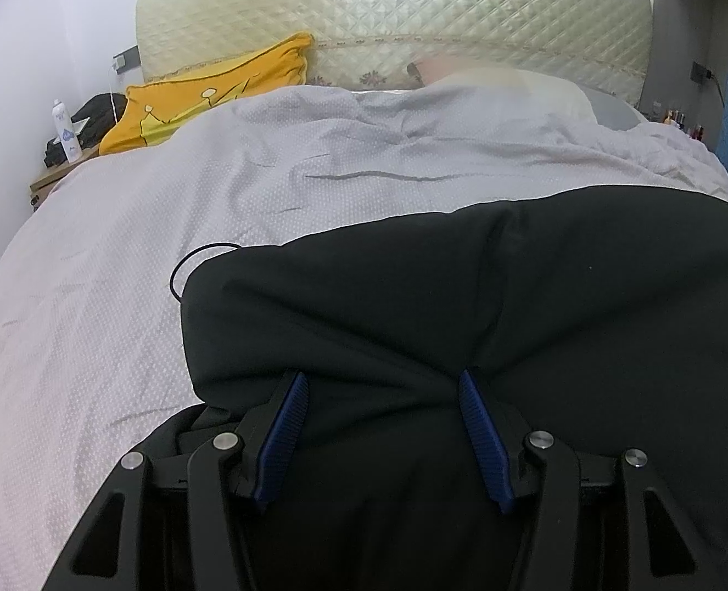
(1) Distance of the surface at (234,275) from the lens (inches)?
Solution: Its depth is about 4.7 in.
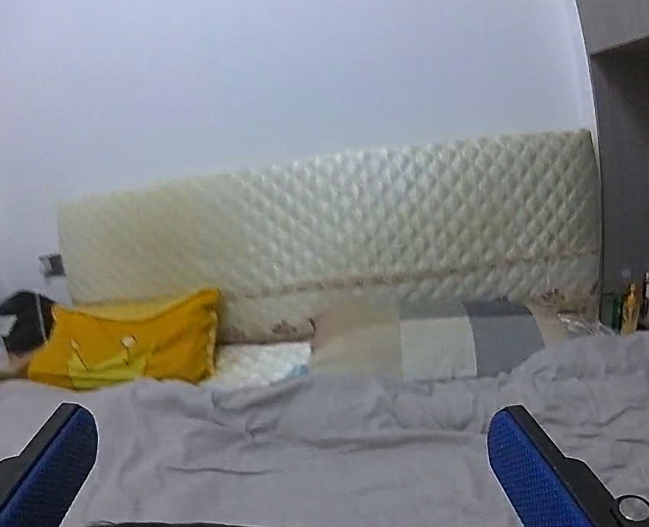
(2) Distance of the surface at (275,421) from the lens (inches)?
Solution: Its depth is about 35.1 in.
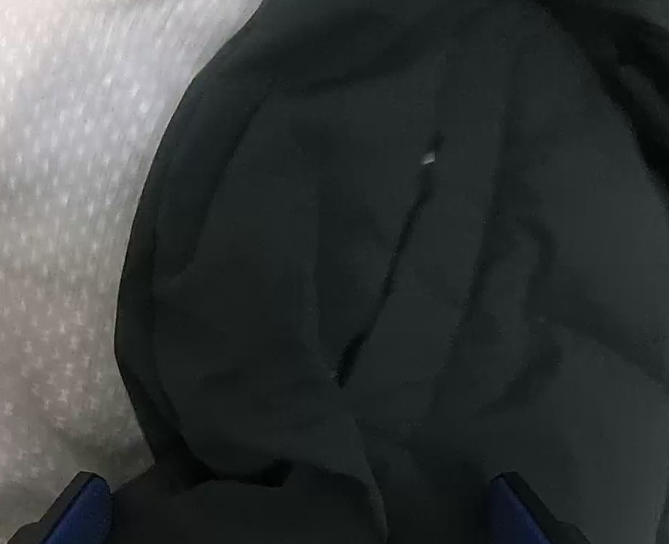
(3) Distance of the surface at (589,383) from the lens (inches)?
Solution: Its depth is about 5.7 in.
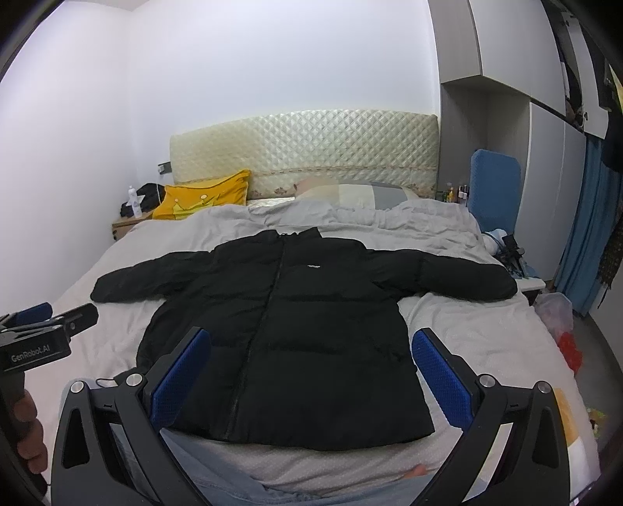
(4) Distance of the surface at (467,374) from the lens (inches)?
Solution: Its depth is about 2.7 in.
